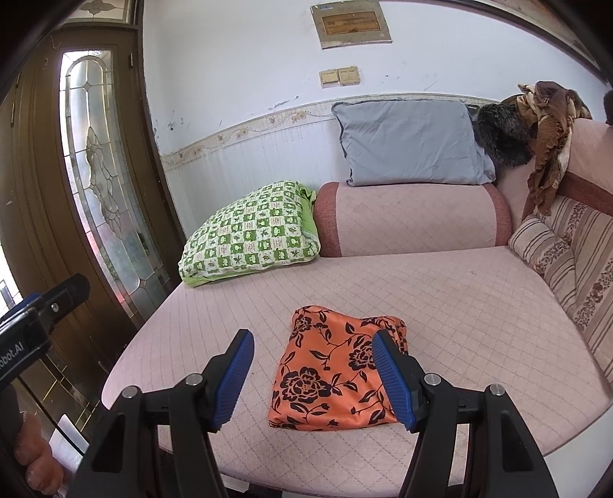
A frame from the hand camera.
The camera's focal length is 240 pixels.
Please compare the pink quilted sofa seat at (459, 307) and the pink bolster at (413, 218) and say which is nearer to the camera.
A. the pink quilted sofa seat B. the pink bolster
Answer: A
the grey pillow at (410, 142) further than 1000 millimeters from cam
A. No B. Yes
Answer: A
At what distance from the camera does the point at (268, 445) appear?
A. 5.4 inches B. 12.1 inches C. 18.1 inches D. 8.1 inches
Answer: B
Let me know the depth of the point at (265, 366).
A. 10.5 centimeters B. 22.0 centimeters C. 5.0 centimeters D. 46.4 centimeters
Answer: D
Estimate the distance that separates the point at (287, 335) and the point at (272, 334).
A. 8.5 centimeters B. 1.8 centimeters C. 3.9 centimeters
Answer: C
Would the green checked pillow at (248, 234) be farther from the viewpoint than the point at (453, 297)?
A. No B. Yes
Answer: B
